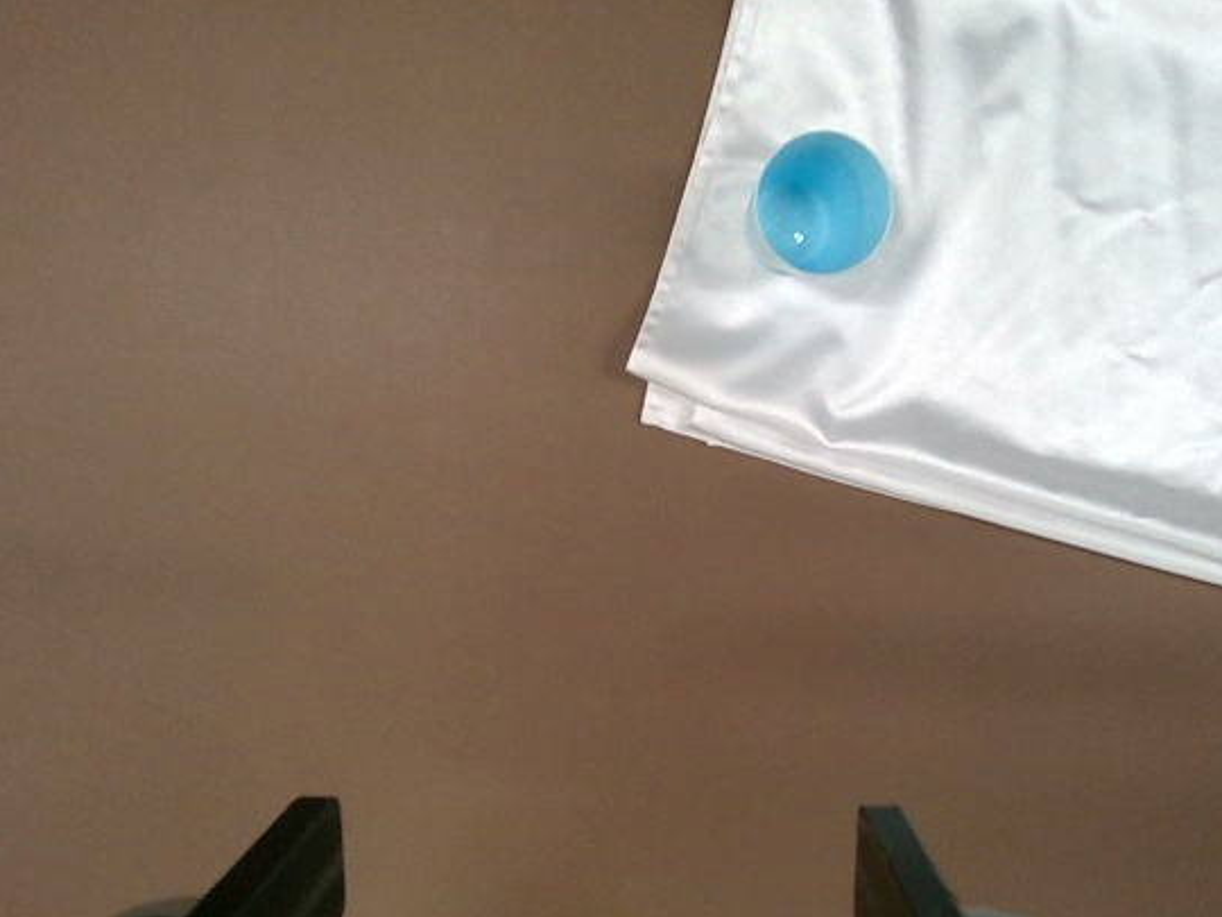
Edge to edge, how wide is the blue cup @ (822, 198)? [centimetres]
7.6 centimetres.

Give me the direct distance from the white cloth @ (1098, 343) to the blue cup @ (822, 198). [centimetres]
21.2 centimetres.

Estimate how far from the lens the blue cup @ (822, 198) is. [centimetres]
50.0 centimetres.

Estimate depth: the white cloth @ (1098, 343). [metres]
0.562 metres.

